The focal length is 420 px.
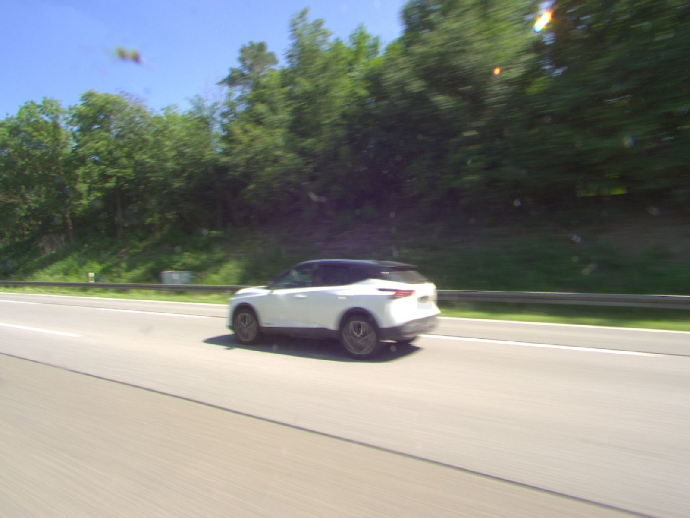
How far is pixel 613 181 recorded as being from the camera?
61.5 ft

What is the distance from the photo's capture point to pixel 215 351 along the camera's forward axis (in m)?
7.72

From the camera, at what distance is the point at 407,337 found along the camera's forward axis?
21.1 ft

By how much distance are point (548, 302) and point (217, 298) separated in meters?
14.3

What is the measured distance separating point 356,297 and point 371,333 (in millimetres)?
621

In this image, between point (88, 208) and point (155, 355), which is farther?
point (88, 208)

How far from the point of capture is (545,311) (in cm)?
1415

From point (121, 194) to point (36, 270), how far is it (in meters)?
10.4

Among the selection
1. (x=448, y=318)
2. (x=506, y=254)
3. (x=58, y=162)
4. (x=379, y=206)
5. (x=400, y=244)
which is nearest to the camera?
(x=448, y=318)

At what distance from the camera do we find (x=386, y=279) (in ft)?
22.6

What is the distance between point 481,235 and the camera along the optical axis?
19.9 metres

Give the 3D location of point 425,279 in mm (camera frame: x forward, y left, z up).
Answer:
(6523, -1252, -299)

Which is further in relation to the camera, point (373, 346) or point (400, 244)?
point (400, 244)

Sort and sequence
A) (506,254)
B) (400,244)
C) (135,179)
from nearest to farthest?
(506,254)
(400,244)
(135,179)

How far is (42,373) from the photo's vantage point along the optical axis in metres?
6.23

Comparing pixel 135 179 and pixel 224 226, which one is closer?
pixel 224 226

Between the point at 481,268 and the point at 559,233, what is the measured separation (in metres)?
4.12

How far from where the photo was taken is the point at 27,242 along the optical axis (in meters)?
49.9

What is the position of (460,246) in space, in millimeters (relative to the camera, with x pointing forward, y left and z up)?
(18839, -5201, 524)

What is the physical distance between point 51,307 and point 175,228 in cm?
2010

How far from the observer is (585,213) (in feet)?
57.3

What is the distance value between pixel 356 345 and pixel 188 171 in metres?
29.5

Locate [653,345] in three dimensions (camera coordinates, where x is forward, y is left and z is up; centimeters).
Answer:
(795, -597, -160)
